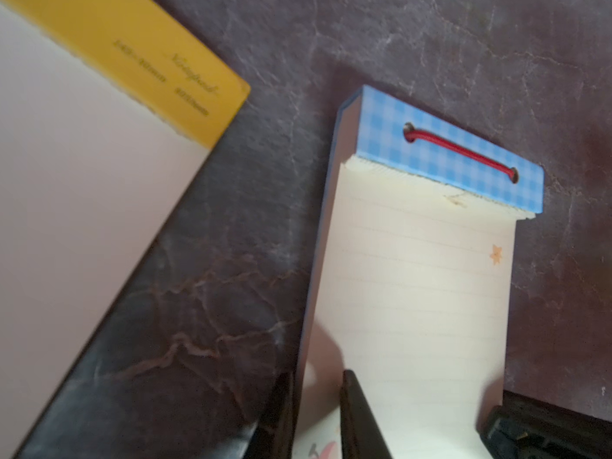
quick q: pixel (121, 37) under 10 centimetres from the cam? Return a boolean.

true

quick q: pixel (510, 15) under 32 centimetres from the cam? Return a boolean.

true

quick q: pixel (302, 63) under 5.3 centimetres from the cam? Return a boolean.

false

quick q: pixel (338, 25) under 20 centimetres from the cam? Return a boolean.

true

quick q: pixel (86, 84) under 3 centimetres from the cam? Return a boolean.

false

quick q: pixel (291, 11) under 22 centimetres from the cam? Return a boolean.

true

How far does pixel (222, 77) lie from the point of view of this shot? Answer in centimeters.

7.2

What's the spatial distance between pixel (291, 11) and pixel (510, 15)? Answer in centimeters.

11.4

